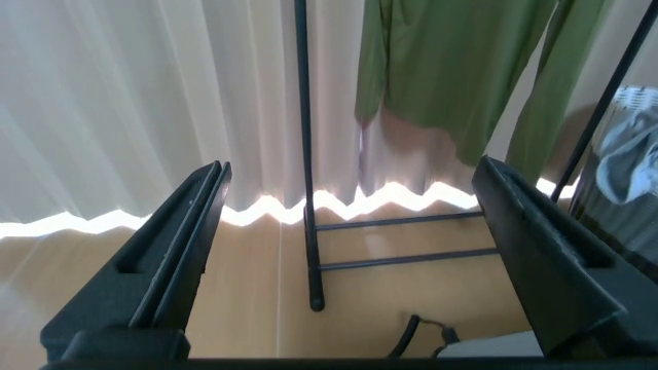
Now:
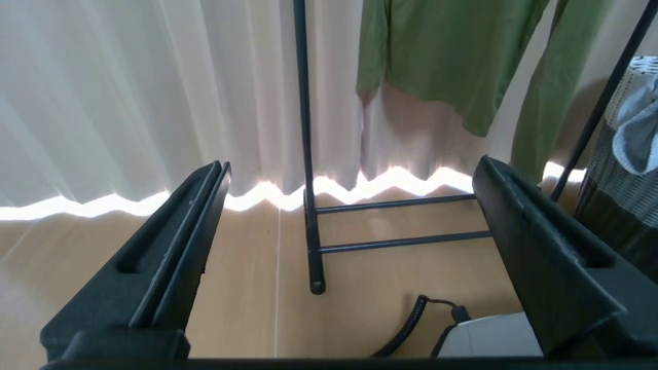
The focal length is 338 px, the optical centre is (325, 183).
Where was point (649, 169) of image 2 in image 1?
[628, 199]
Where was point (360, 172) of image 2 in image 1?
[358, 187]
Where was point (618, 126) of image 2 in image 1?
[601, 158]
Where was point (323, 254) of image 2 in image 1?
[322, 272]
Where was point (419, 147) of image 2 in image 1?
[415, 163]
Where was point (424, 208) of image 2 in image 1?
[419, 225]
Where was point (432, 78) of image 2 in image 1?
[428, 109]
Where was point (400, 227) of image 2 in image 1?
[396, 244]
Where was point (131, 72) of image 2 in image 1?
[137, 97]
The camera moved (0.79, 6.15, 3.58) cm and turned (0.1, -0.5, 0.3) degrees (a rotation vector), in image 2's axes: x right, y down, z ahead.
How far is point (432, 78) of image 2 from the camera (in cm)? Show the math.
In image 1: (428, 109)
Lens distortion: small
With the camera's turn undone = (428, 109) rotated by (-0.1, 0.5, -0.3) degrees = (431, 109)
Disparity in y = 109 - 78 = 31 px
Pixels from centre = 109 - 183 = -74 px
Depth = (focal length · move down - pixels from centre · move ahead) / disparity = (338 · 6.15 - (-74) · 3.58) / 31 = (2078.7 - (-264.92)) / 31 = 2343.62 / 31 = 75.6 cm
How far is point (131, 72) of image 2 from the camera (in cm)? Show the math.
In image 1: (137, 97)
Lens distortion: small
With the camera's turn undone = (137, 97) rotated by (-0.1, 0.5, -0.3) degrees = (140, 99)
Disparity in y = 99 - 72 = 27 px
Pixels from centre = 99 - 183 = -84 px
Depth = (focal length · move down - pixels from centre · move ahead) / disparity = (338 · 6.15 - (-84) · 3.58) / 27 = (2078.7 - (-300.72)) / 27 = 2379.42 / 27 = 88.1 cm
